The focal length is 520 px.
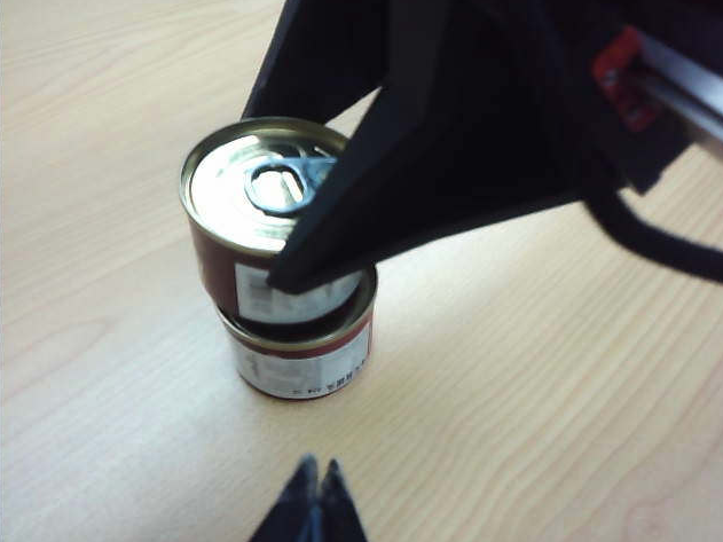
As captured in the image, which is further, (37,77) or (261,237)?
(37,77)

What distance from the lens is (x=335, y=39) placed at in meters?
0.156

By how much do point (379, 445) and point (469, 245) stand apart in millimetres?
102

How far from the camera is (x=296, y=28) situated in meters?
0.150

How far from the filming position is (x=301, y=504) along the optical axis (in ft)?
0.271

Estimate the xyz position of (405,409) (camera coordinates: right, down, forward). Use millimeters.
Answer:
(15, 49, 184)

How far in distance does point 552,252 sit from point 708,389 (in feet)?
0.261

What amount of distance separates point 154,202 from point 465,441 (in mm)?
179

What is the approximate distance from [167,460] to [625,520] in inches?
5.74

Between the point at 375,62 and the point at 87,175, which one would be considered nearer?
the point at 375,62

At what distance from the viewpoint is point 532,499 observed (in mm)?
164

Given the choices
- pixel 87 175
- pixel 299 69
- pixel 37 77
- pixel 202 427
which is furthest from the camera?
pixel 37 77

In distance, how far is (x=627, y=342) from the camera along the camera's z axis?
7.98 inches

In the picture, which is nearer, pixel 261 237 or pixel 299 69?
pixel 261 237

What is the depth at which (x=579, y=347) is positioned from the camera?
0.201m

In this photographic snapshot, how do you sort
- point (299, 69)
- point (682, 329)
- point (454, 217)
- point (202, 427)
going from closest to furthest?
point (454, 217) < point (299, 69) < point (202, 427) < point (682, 329)

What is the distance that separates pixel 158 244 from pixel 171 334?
0.050m

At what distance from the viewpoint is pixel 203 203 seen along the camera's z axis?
0.137m

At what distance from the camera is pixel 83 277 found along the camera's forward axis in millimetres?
221

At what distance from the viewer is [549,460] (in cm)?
17.2

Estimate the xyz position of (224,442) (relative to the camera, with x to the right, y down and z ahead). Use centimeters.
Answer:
(-4.6, 5.7, 17.5)

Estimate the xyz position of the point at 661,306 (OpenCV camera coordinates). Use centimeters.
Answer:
(12.4, 1.5, 21.4)
